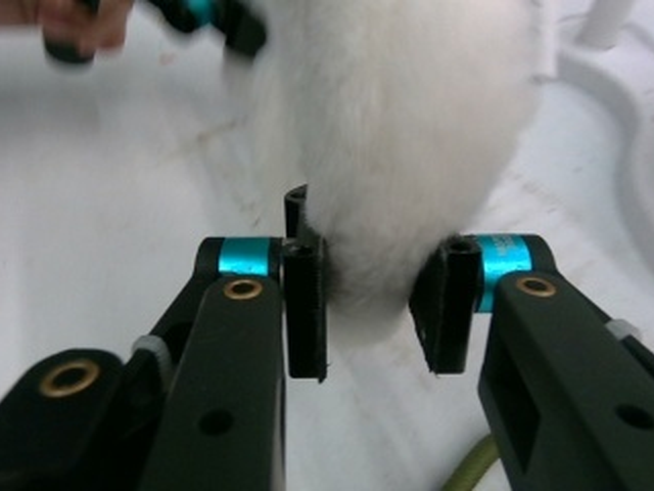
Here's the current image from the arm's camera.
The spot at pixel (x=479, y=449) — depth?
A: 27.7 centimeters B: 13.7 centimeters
B
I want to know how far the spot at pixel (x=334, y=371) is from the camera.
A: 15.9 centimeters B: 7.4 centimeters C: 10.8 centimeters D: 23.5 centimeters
A
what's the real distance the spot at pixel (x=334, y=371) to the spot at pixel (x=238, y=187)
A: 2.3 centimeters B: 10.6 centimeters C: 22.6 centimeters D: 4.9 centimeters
B
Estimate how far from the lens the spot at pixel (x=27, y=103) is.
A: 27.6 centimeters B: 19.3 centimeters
A
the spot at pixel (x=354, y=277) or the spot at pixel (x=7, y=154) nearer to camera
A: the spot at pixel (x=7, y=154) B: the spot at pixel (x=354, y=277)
B
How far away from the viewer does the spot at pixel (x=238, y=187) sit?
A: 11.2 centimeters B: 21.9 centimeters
B
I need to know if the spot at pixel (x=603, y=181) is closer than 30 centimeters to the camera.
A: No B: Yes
B
